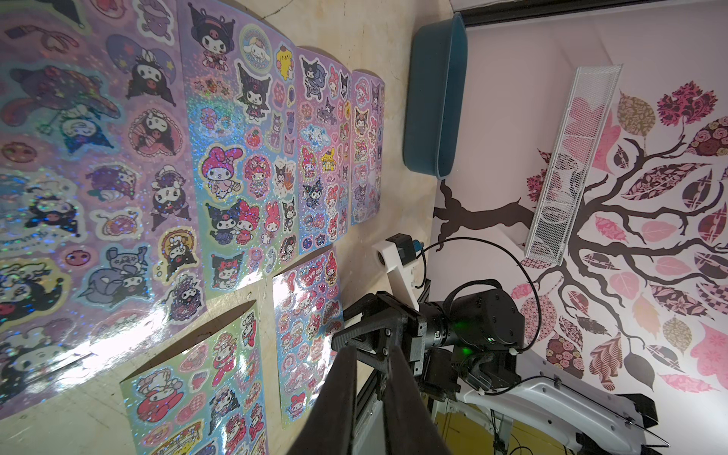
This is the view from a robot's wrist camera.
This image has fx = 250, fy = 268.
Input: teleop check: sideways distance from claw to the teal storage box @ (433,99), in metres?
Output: The arm's lateral step to align the jaws with the teal storage box @ (433,99) is 0.104 metres to the right.
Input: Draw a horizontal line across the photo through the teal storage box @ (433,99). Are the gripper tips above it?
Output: No.
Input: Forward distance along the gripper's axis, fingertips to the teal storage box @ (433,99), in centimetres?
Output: The approach depth from the fingertips to the teal storage box @ (433,99) is about 36.8 centimetres.
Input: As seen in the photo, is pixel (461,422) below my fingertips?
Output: Yes.
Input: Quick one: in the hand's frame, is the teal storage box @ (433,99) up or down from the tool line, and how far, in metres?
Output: The TCP, moving up or down in the gripper frame to center on the teal storage box @ (433,99), needs to go 0.064 metres up.
